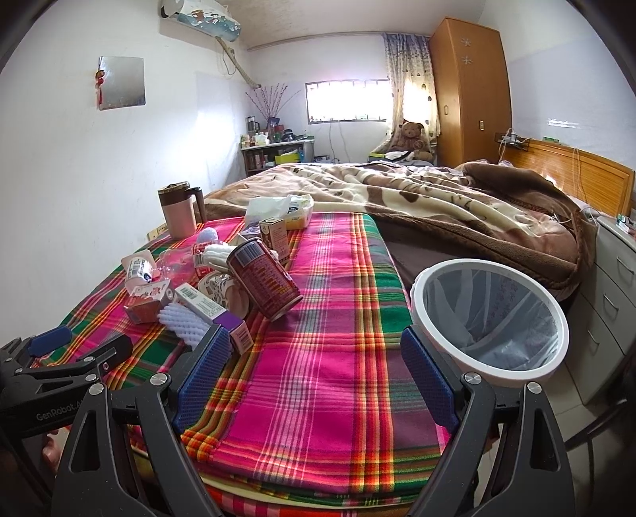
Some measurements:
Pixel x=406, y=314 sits 0.268 meters from the camera.
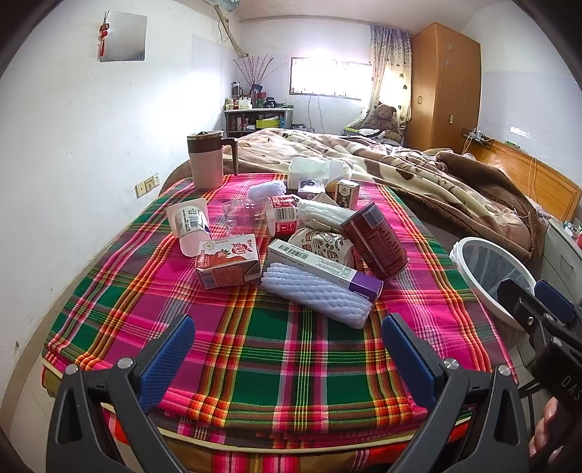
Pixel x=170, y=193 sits 0.468 meters from the camera.
